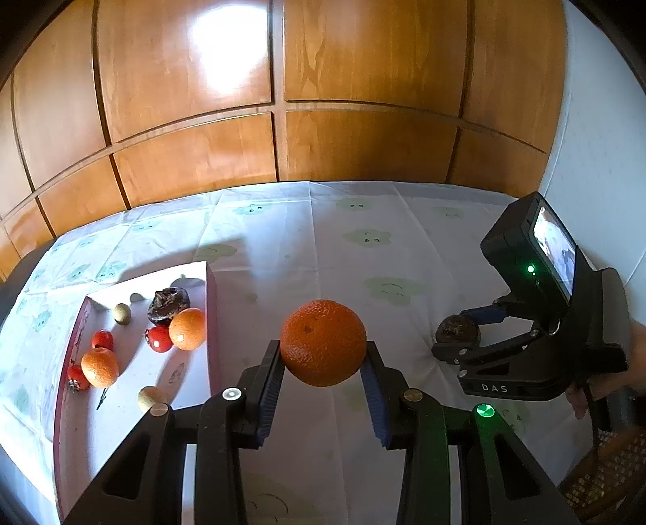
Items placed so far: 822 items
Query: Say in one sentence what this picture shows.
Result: Two black grippers are handling fruit over a cloth-covered table, next to a shallow white tray that already holds several small pieces of produce.
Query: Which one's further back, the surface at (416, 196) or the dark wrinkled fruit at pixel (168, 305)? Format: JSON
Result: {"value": "surface at (416, 196)"}
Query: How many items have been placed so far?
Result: 822 items
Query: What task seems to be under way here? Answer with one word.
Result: Sorting
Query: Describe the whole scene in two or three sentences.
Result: A black gripper holds an orange over a table covered with a white cloth that has pale green designs. On the left is a shallow white tray with red and orange produce, a dark purple wrinkled item and some small pale round items. On the right, a hand holds another black device with a lit screen, with a dark round item at its gripper, and curved wooden panels stand behind the table.
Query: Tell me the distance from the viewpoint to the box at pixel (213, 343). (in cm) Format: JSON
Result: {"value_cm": 19.3}
